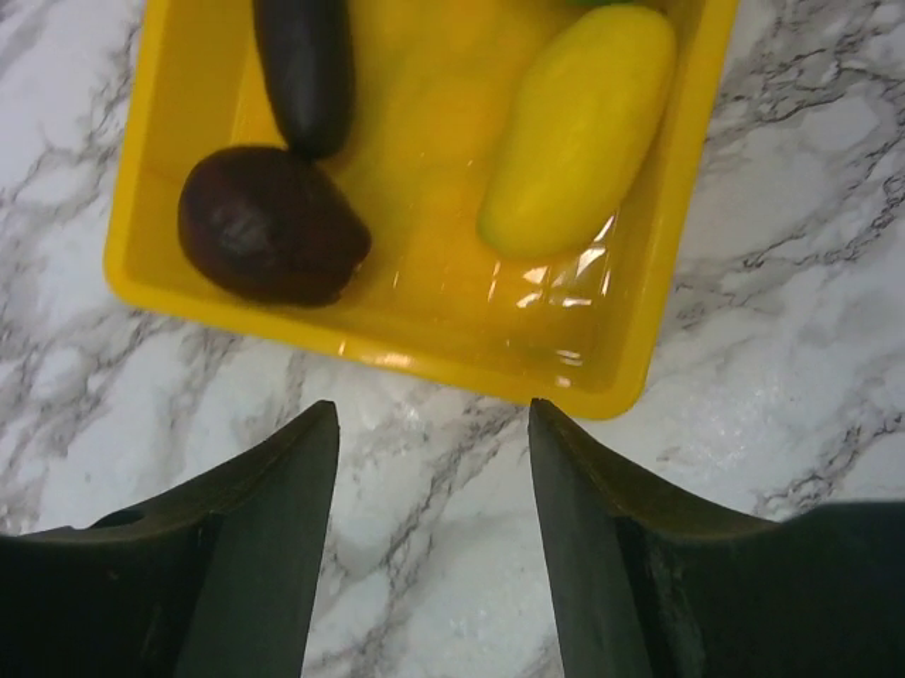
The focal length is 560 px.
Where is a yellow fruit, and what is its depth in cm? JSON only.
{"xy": [588, 102], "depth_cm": 22.6}
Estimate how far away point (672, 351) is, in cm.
27.7
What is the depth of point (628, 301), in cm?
23.6
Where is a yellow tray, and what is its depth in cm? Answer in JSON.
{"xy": [563, 331], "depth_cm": 28.3}
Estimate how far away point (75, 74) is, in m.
0.321
